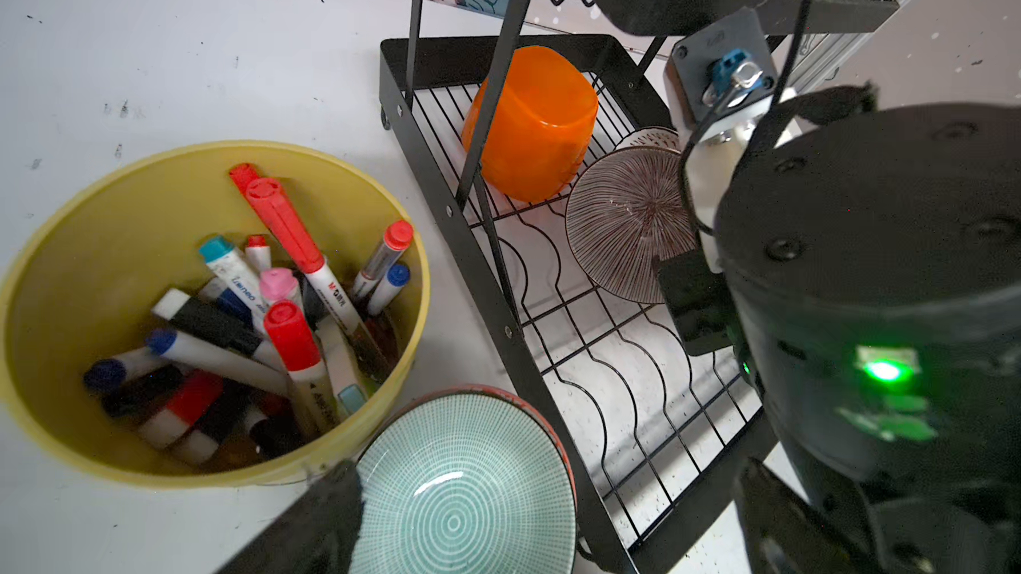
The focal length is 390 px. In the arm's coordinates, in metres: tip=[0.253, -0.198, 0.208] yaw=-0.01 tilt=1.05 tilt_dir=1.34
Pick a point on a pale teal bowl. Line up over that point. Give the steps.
Pale teal bowl: pixel (463, 514)
Going straight down, the gripper lands at: (441, 493)
Gap right in the picture ≈ 0.014 m
Gap up in the picture ≈ -0.010 m
Picture right, in the arm's axes = (cos(yaw), sin(yaw)) = (cos(-0.01), sin(-0.01)) = (1.000, -0.010)
Picture up, in the arm's axes = (-sin(yaw), cos(yaw)) = (0.010, 1.000)
Move = gap right * picture right + gap up * picture up = 0.014 * (1.000, -0.010) + (-0.010) * (0.010, 1.000) = (0.014, -0.010) m
New position = tip + move = (0.253, -0.198) + (0.014, -0.010) = (0.267, -0.208) m
Distance to move = sqrt(0.014^2 + (-0.010)^2) = 0.017 m
Lined up before moving (within 0.02 m)? 0.017 < 0.02, so yes
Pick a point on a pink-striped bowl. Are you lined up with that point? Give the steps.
Pink-striped bowl: pixel (629, 219)
Going straight down, the gripper lands at: (441, 493)
Gap right in the picture ≈ 0.119 m
Gap up in the picture ≈ 0.179 m
Picture right, in the arm's axes = (cos(yaw), sin(yaw)) = (cos(-0.01), sin(-0.01)) = (1.000, -0.010)
Picture up, in the arm's axes = (-sin(yaw), cos(yaw)) = (0.010, 1.000)
Move = gap right * picture right + gap up * picture up = 0.119 * (1.000, -0.010) + 0.179 * (0.010, 1.000) = (0.121, 0.178) m
New position = tip + move = (0.253, -0.198) + (0.121, 0.178) = (0.374, -0.020) m
Distance to move = sqrt(0.121^2 + 0.178^2) = 0.215 m
Lined up (within 0.02 m)? 0.215 >= 0.02, so no
